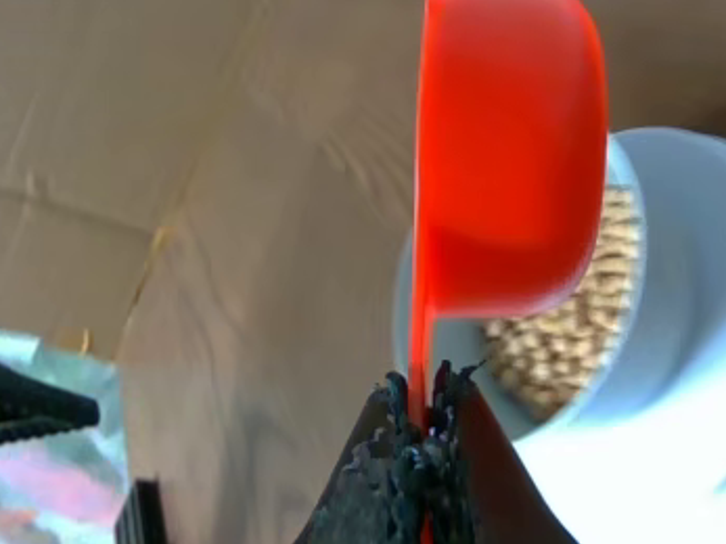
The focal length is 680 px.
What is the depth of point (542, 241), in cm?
9.5
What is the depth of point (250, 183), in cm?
73.3
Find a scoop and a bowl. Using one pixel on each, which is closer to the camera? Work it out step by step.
Scoop: at (511, 97), depth: about 9.6 cm
Bowl: at (628, 381), depth: about 20.1 cm
Depths: 9.6 < 20.1
Answer: scoop
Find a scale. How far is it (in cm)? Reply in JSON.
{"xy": [674, 484], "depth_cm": 21.0}
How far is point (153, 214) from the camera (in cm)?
95.6
